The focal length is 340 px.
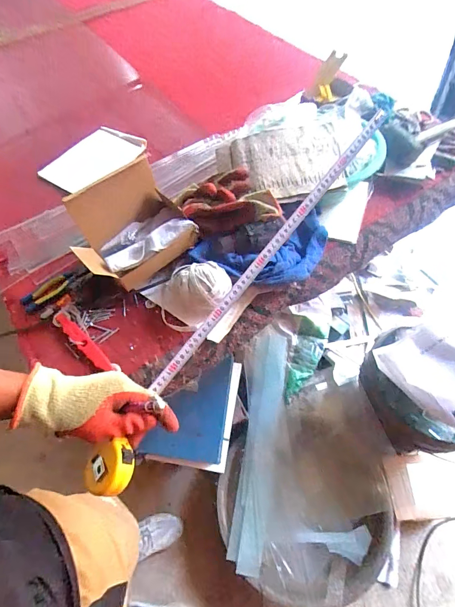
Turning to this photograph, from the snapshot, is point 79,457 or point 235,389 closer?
point 235,389

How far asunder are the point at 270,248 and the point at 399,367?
0.616 metres

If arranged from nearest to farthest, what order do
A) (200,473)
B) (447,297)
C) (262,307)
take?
(262,307) → (200,473) → (447,297)

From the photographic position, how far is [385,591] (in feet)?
3.585

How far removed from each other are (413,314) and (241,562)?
121.6 cm

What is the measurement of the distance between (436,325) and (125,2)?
1971 millimetres

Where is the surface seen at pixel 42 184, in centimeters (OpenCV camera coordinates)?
(-110.0, -70.5, 201.2)

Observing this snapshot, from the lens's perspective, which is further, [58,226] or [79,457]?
[79,457]

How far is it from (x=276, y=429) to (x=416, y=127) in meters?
1.056

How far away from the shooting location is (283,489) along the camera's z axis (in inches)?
46.17

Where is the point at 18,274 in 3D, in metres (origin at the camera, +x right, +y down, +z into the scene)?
(-0.478, -0.065, 0.774)

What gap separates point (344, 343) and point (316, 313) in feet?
0.820

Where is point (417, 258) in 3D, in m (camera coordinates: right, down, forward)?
(1.009, -0.239, 1.803)

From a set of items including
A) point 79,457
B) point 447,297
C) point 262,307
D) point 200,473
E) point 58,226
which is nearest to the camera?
point 262,307

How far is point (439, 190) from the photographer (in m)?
0.853

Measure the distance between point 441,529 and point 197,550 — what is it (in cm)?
85.5

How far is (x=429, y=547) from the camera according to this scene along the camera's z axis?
115.5 cm

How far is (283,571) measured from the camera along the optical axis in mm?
1034

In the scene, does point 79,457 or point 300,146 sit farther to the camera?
point 79,457

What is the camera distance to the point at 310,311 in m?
1.314

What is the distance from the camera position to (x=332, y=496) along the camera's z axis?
1130 millimetres

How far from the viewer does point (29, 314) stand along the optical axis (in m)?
0.712

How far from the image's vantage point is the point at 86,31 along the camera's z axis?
1.571m
